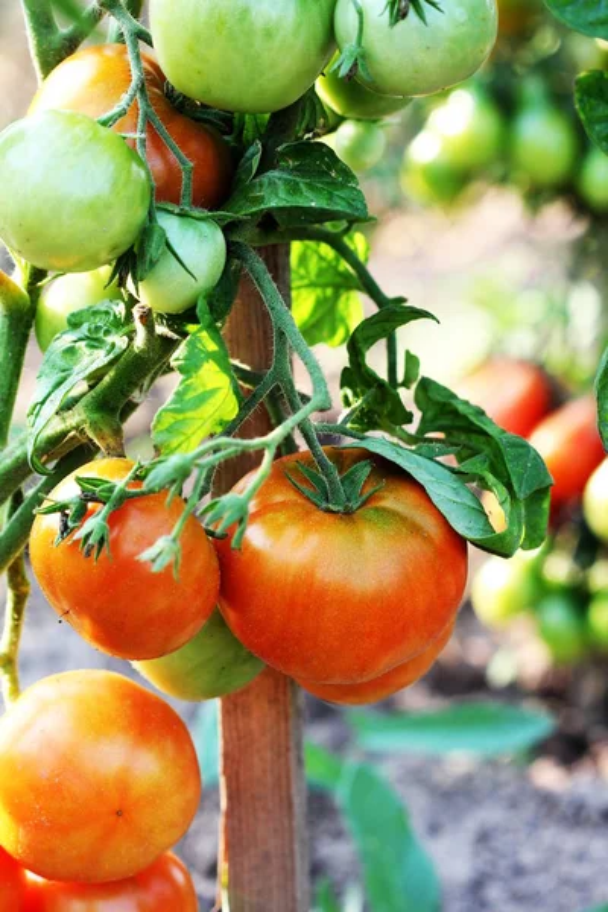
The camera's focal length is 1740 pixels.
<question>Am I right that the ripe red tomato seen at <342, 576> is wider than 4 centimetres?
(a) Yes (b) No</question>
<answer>a</answer>
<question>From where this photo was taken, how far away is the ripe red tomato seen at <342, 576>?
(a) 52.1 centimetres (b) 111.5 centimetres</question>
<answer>a</answer>
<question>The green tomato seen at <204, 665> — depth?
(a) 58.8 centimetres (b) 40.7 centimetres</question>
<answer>a</answer>
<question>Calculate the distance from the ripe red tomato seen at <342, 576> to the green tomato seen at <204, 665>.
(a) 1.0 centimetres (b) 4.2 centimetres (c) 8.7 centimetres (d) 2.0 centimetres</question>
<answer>c</answer>
